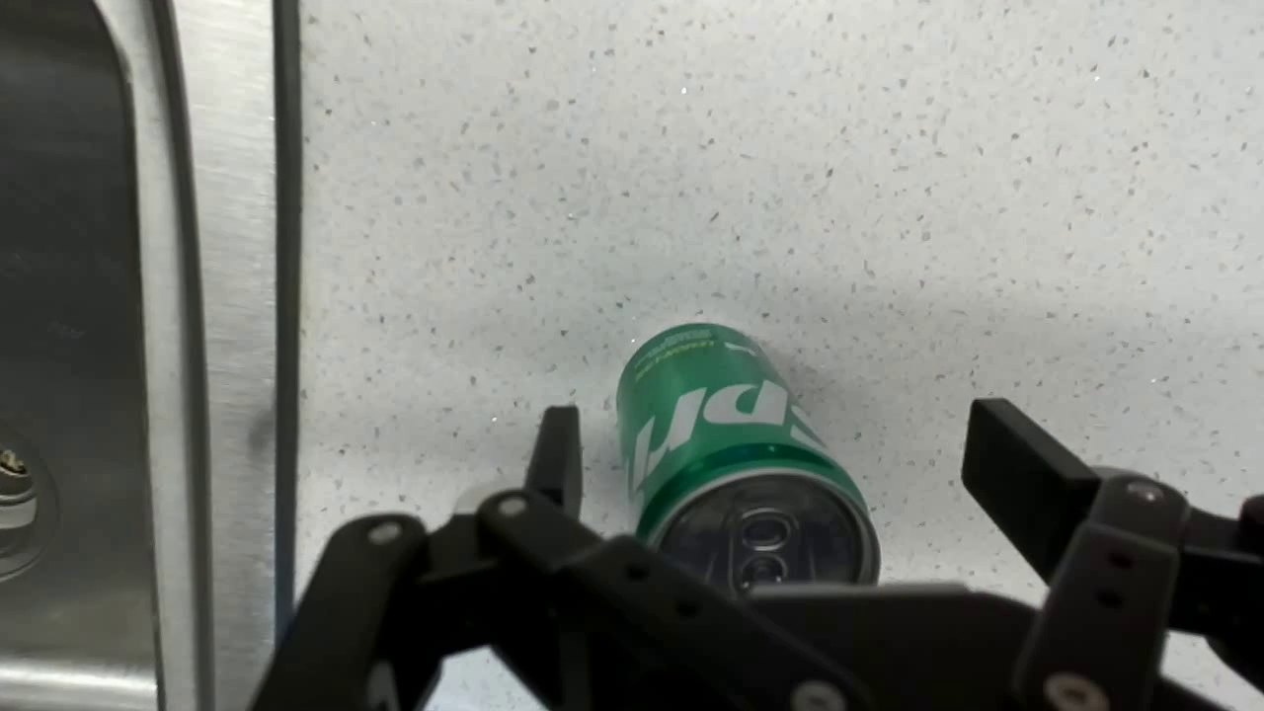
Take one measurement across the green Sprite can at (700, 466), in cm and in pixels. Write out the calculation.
Physical size: about 4.8 cm
Opposite edges: (628, 479), (824, 445)
Apparent size = sqrt((824 - 628)^2 + (479 - 445)^2) = 199 px
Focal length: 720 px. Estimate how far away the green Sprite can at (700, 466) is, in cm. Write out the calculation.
Distance from the camera = focal length * physical size / apparent size = 720 * 4.8 / 199 = 17.4 cm
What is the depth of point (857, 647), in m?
0.088
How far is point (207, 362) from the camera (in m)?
0.228
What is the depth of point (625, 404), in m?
0.222
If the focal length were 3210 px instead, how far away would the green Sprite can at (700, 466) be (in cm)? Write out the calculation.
Distance from the camera = focal length * physical size / apparent size = 3210 * 4.8 / 199 = 77.4 cm
